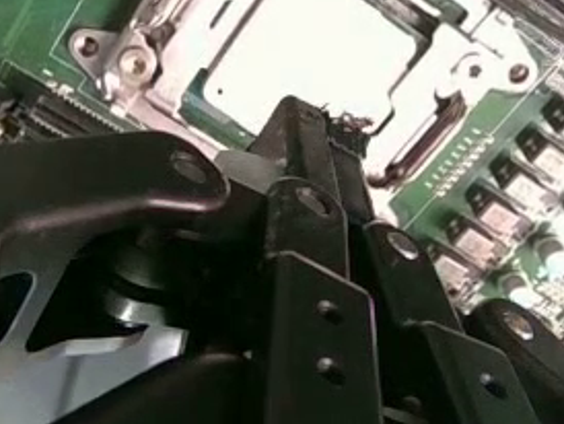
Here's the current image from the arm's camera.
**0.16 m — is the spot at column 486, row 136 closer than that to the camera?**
No.

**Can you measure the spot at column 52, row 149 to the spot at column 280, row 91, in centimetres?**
10.8 cm.

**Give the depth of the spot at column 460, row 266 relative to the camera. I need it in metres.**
0.233 m.

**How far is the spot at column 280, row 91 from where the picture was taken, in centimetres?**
20.3 cm.

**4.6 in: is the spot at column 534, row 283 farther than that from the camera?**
Yes.

